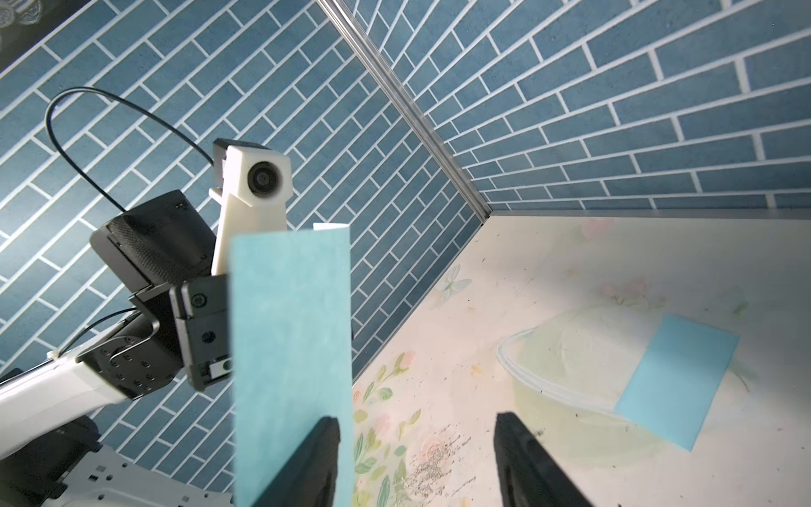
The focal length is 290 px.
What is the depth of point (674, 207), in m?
0.436
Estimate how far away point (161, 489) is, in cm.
36.5
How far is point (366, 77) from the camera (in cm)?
67.7
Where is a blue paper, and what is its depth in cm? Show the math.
Location: (665, 400)
Edge pixels: (651, 431), (704, 325)
Apparent size = √((704 − 651)² + (431 − 325)²) = 119 px
Real size ≈ 12.2 cm
Depth = focal length × real size ÷ apparent size = 290 × 12.2 ÷ 119 = 29.7 cm
